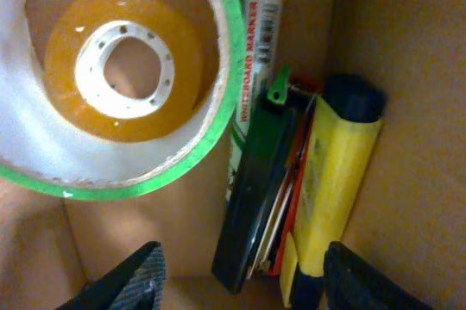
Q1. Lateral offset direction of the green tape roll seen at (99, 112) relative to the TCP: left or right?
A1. I'm going with left.

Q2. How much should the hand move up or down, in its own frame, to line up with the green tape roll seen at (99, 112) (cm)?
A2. For the arm to point straight at the green tape roll seen at (99, 112), its up/down shift in the gripper frame is 3.9cm up.

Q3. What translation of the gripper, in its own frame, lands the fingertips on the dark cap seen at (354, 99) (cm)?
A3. I'd say 3.2cm right, 5.1cm up and 0.9cm forward.

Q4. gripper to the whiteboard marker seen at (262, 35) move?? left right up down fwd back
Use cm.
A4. The fingertips need to go 0.7cm right, 6.7cm up and 4.2cm forward.

